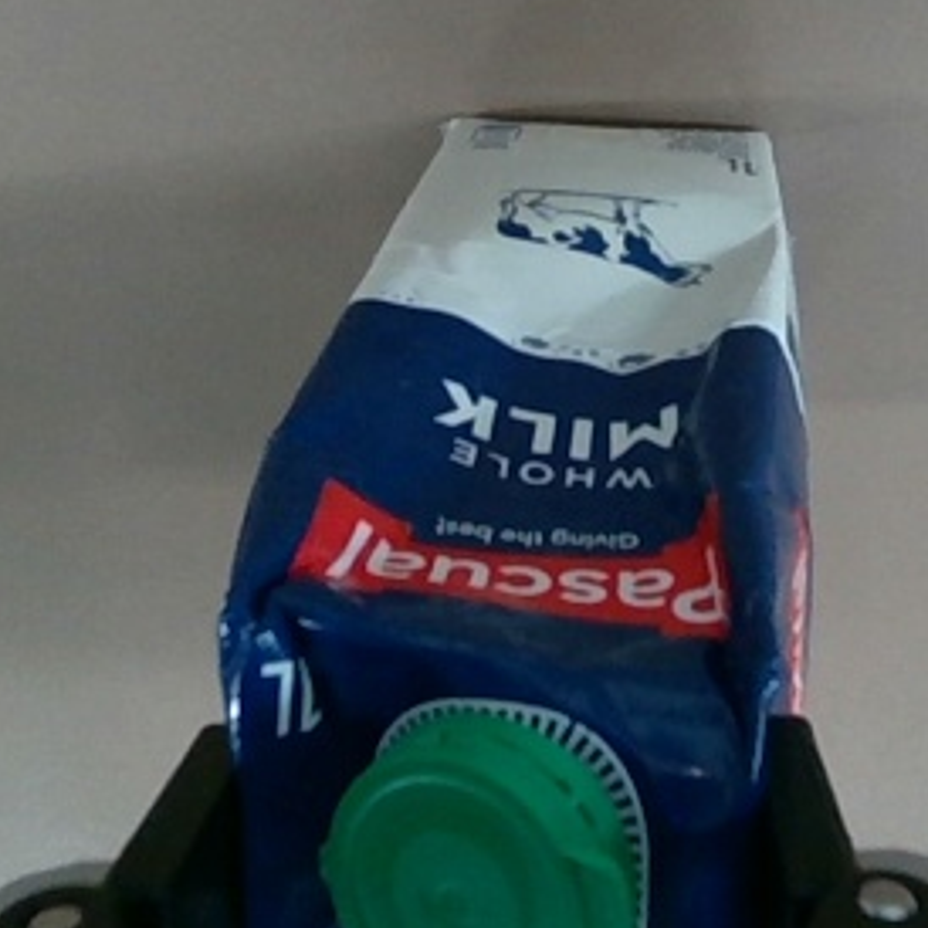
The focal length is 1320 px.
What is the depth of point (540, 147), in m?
0.28
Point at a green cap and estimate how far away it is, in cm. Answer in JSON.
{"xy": [482, 865], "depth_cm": 11.9}
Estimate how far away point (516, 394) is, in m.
0.18
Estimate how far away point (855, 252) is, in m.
0.32
